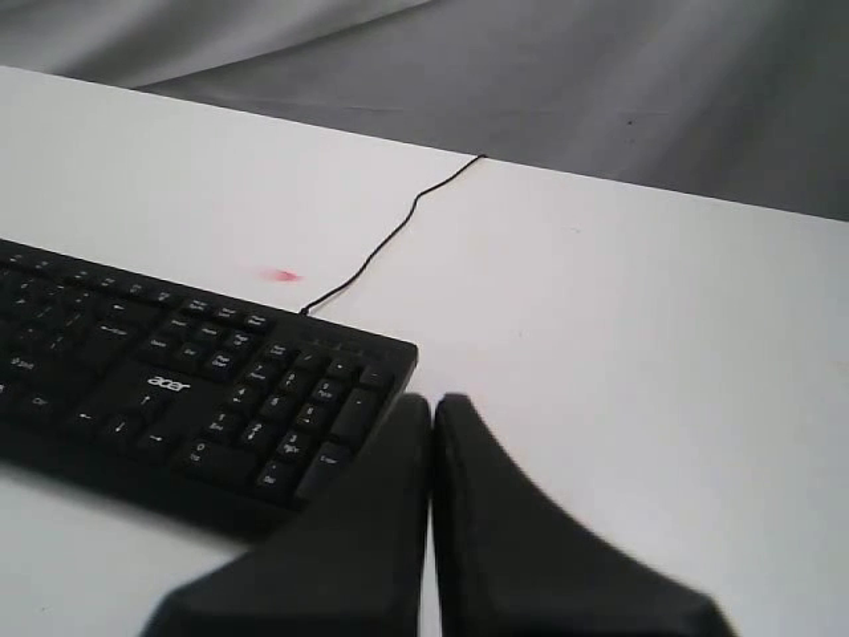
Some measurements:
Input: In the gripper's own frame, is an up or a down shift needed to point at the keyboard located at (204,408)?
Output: down
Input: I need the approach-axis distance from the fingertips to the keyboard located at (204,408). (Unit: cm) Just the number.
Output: 19.6
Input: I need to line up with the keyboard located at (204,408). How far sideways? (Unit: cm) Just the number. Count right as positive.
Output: -11.2
